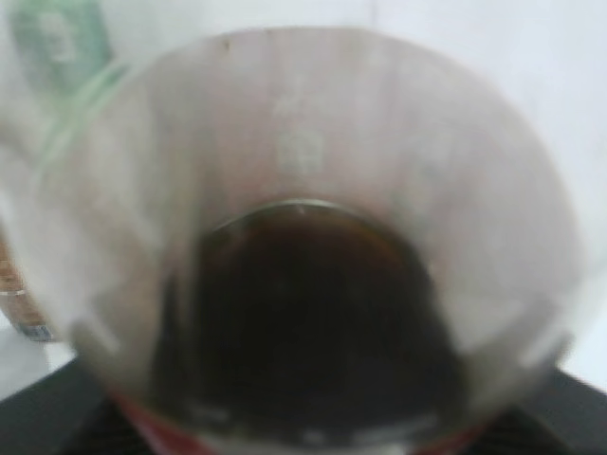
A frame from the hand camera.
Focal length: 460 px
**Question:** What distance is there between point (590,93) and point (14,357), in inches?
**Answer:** 17.9 inches

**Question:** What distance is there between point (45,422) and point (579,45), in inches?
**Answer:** 16.4 inches

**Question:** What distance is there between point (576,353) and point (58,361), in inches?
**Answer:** 12.6 inches

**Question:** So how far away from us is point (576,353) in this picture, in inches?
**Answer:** 11.7 inches

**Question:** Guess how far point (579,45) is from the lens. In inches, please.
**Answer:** 14.2 inches

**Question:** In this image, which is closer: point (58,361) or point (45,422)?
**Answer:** Point (45,422)

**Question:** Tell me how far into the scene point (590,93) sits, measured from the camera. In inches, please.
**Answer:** 14.9 inches

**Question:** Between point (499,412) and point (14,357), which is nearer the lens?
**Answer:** Point (499,412)

